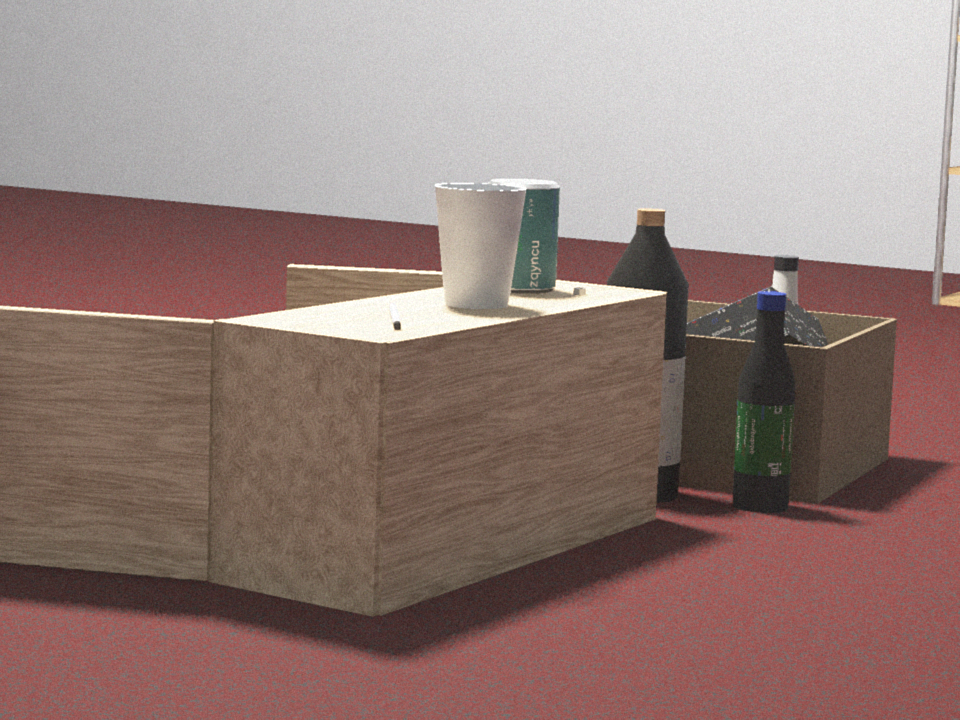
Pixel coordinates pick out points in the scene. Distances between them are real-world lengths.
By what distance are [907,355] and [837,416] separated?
3.716ft

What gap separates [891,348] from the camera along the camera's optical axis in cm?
268.0

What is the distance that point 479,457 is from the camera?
2038 millimetres

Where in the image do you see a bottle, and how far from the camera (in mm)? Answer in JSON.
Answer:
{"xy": [765, 415], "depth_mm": 2376}

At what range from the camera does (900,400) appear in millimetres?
3145

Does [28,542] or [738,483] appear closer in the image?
[28,542]

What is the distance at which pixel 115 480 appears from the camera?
2.021 m

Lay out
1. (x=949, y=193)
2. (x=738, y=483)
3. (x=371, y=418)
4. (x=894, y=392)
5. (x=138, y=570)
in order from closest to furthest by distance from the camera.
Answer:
1. (x=371, y=418)
2. (x=138, y=570)
3. (x=738, y=483)
4. (x=894, y=392)
5. (x=949, y=193)

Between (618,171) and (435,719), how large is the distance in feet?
11.937

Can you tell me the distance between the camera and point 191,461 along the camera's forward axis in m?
2.003

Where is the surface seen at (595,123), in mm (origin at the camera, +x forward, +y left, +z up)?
(5224, -267, 547)

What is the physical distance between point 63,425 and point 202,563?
0.176 meters

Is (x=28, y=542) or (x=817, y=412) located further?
(x=817, y=412)

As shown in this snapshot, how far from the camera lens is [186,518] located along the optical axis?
2.012 metres

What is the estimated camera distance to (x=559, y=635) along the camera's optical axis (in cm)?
189.0

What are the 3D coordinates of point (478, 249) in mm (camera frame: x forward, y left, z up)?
(2118, 1, 104)

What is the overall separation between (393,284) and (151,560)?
0.516 metres

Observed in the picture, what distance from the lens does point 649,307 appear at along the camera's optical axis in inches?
89.72
